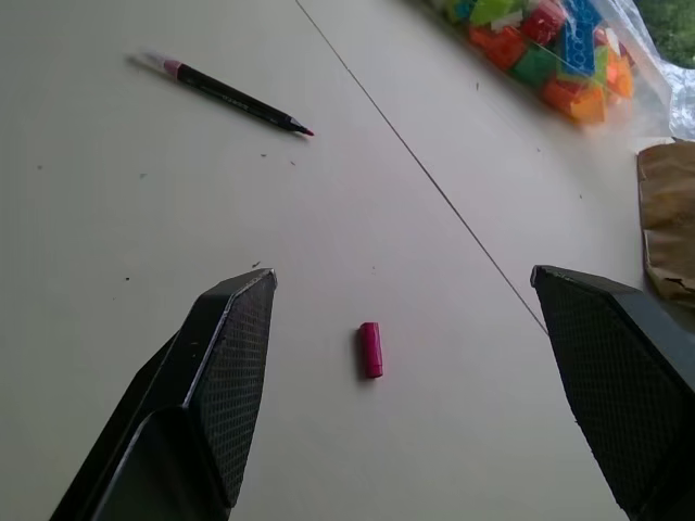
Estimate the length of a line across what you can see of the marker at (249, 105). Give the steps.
Real size ≈ 13.3 cm
Edges: (142, 53), (309, 135)
Apparent size = sqrt((309 - 142)^2 + (135 - 53)^2) = 186 px
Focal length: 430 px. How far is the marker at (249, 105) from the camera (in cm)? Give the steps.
Depth = focal length * real size / apparent size = 430 * 13.3 / 186 = 30.7 cm
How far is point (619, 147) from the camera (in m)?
0.525
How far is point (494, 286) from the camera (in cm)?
33.1
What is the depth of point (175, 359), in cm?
6.4
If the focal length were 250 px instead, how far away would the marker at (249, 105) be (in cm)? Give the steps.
Depth = focal length * real size / apparent size = 250 * 13.3 / 186 = 17.9 cm
